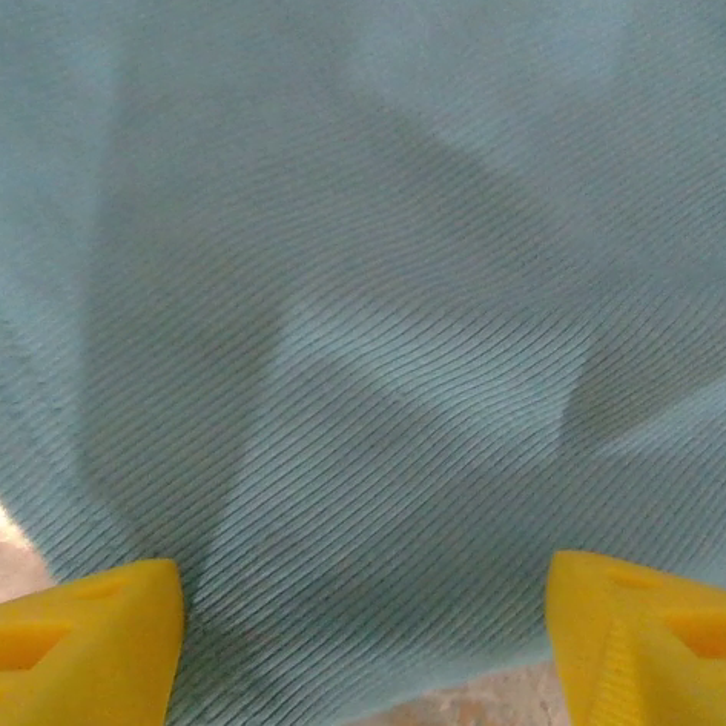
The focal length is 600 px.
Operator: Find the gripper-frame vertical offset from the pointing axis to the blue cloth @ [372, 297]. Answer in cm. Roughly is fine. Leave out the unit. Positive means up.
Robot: 4
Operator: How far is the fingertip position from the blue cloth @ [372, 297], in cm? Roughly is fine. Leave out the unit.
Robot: 5
